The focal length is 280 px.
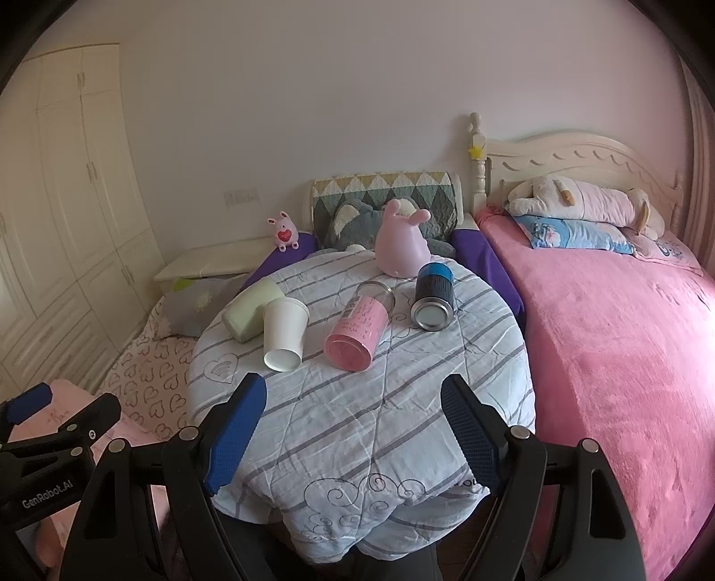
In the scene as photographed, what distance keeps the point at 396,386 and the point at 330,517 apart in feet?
0.597

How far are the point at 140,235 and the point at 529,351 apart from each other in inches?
94.93

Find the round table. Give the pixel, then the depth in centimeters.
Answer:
(313, 438), 28.9 centimeters

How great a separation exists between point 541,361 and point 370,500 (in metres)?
0.574

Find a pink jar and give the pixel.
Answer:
(358, 329)

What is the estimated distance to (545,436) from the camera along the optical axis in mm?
473

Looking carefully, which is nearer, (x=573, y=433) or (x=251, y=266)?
(x=573, y=433)

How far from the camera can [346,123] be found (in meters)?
1.154

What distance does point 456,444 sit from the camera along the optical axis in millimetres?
255

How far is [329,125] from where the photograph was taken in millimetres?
1171

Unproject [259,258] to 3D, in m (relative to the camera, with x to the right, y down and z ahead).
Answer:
(-0.492, -0.251, 1.386)

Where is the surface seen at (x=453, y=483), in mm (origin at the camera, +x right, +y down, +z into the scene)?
(108, 189, 237)

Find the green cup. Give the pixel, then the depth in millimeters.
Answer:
(250, 309), 428 millimeters

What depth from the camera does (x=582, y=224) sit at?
2.872ft

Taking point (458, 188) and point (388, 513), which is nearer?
point (388, 513)

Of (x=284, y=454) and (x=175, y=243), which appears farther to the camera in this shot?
(x=175, y=243)

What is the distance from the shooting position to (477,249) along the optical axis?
0.921 meters

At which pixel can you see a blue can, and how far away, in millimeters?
(432, 295), 387 millimeters

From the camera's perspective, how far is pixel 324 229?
1.251 meters

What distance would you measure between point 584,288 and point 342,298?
773 mm

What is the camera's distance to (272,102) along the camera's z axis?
1122 millimetres
